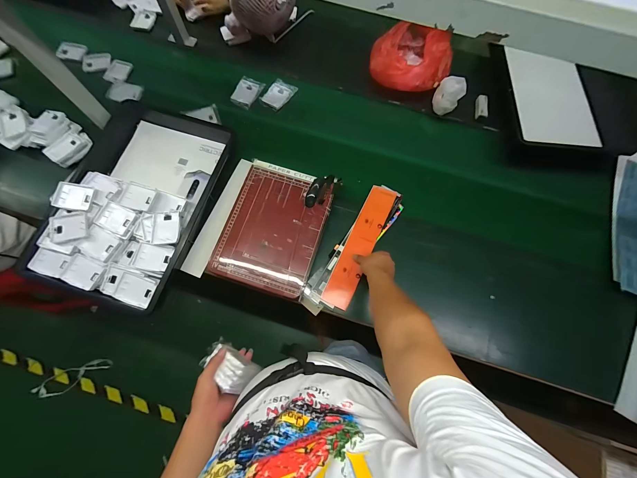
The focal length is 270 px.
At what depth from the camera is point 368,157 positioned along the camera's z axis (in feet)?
3.305

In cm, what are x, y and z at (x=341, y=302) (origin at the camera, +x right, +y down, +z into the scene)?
(6.2, 16.9, 71.7)

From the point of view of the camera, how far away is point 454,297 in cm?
82.0

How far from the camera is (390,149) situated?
978 millimetres

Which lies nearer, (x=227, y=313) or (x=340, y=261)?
(x=340, y=261)

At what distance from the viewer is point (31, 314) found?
141.1cm

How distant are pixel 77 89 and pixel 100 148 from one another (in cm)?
15.8

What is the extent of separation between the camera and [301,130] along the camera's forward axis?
0.955 metres

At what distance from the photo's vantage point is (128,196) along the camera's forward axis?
730 mm

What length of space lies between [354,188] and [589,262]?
79.4 cm

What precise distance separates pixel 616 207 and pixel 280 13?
47.52 inches

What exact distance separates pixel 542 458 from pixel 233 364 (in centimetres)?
49.4

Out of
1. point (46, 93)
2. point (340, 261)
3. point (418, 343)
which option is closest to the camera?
point (418, 343)

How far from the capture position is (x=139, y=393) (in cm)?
132.7

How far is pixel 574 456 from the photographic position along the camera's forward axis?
532mm

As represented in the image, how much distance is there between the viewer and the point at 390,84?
880mm

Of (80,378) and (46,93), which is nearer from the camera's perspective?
(46,93)

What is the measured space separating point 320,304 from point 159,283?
0.406m

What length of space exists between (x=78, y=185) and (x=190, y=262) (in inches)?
14.01

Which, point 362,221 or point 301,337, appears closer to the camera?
point 362,221

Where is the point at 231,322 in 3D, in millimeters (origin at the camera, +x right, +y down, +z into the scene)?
(-498, 476, 1528)

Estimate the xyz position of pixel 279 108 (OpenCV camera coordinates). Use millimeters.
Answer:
(-131, -443, 910)

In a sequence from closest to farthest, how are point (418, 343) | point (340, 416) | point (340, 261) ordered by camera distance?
point (340, 416), point (418, 343), point (340, 261)
